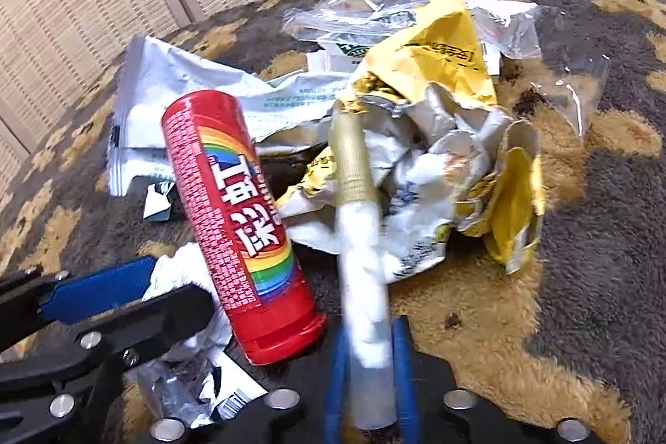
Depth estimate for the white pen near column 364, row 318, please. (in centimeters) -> around 10.8 cm
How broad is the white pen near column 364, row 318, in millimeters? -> around 14 mm
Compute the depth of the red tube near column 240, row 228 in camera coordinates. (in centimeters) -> around 10.9 cm
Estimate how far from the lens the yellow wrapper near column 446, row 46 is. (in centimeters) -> around 11.5 cm
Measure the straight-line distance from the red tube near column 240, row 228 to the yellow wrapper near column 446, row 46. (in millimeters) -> around 92 mm
